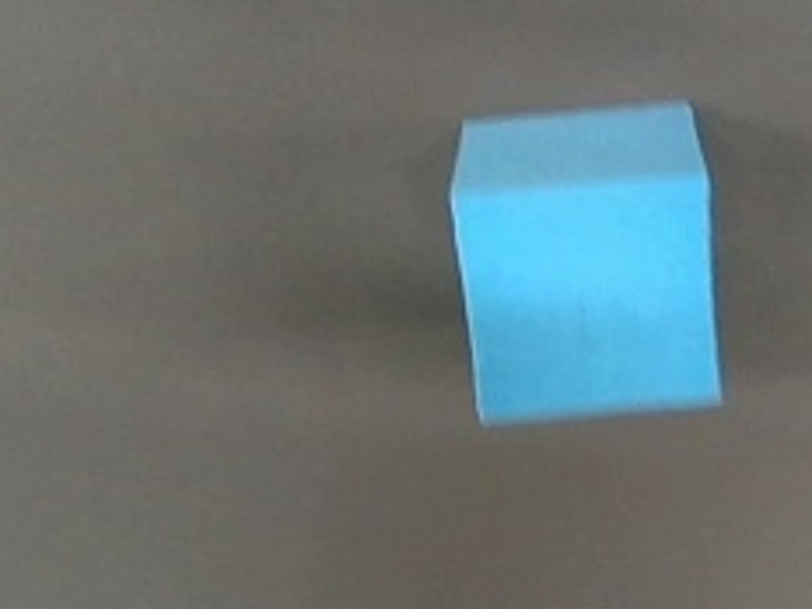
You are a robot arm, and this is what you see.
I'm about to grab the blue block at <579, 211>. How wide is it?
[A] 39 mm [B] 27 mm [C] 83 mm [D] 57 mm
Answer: D
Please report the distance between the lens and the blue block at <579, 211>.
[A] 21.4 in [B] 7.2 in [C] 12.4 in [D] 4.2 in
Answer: C
